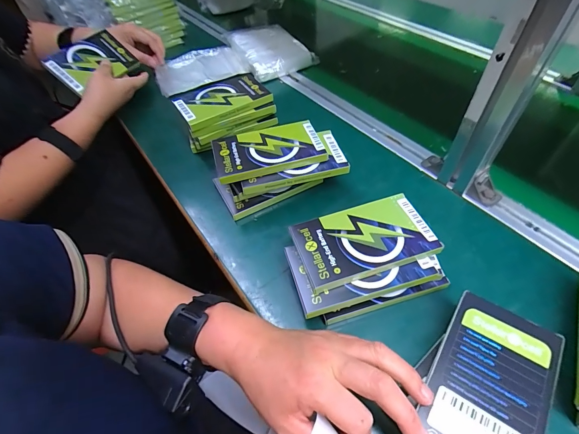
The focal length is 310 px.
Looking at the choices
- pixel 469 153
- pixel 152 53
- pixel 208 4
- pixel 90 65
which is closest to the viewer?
pixel 469 153

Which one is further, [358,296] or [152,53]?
[152,53]

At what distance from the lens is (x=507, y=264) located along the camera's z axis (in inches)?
13.27

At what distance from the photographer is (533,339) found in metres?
0.256

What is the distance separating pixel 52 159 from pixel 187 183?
20.6cm

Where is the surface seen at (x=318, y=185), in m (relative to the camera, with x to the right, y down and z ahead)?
(0.041, -0.043, 0.431)

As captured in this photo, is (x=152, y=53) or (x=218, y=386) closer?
(x=218, y=386)

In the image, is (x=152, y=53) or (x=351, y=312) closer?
(x=351, y=312)

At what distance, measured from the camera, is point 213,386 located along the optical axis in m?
0.449

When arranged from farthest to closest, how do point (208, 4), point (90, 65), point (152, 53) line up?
point (208, 4) → point (152, 53) → point (90, 65)

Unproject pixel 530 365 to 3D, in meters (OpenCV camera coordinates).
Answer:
(0.190, 0.117, 0.246)

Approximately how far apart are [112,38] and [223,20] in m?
0.383

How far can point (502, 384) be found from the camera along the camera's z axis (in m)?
0.241

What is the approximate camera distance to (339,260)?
0.993 ft

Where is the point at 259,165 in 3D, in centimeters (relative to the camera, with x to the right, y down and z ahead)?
(-3.6, -6.1, 37.2)

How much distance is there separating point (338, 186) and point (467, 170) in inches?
6.28

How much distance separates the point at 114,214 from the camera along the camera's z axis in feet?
2.060

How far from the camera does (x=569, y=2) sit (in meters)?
0.238

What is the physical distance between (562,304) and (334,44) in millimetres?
1017

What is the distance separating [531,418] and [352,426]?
0.131 metres

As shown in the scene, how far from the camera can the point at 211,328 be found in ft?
0.933

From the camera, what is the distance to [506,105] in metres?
0.315

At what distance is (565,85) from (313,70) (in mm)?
440
